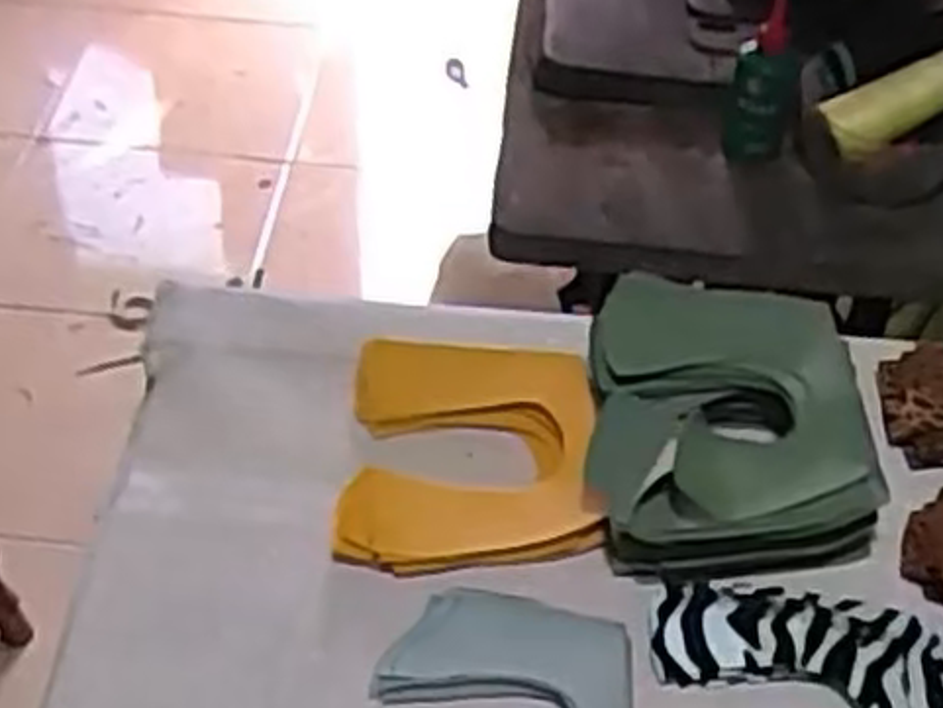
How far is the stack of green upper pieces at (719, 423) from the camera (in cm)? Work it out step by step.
Endpoints: (585, 477), (885, 477)
Real size ≈ 16.0 cm
Size in the image = 885 − 585 = 300 px
Focal length ≈ 1390 px
Depth = focal length × real size ÷ size in the image = 1390 × 16.0 ÷ 300 = 74.1 cm
